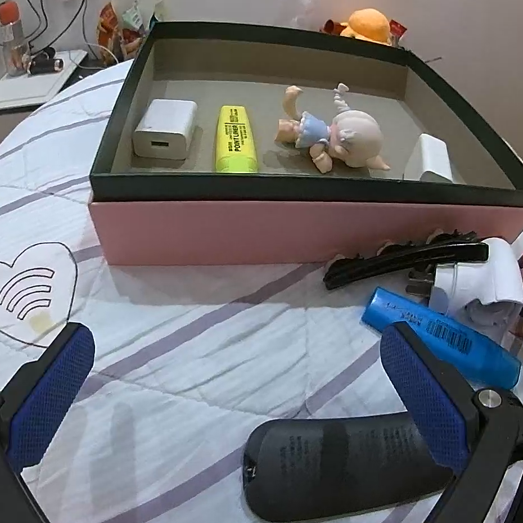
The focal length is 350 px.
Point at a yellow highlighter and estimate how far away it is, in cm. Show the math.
Location: (234, 145)
Endpoints: (216, 139), (253, 139)
Span in pixels = 253 - 216 = 37 px
Actual span: about 2.5 cm
Depth = focal length * actual span / span in pixels = 350 * 2.5 / 37 = 23.6 cm
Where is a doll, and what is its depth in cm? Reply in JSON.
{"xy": [353, 140], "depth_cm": 21.6}
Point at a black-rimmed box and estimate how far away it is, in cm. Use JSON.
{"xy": [156, 211], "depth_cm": 15.1}
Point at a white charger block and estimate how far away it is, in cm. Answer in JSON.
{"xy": [162, 135], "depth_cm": 21.9}
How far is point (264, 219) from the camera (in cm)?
16.1
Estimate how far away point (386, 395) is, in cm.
13.8
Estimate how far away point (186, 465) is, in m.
0.113
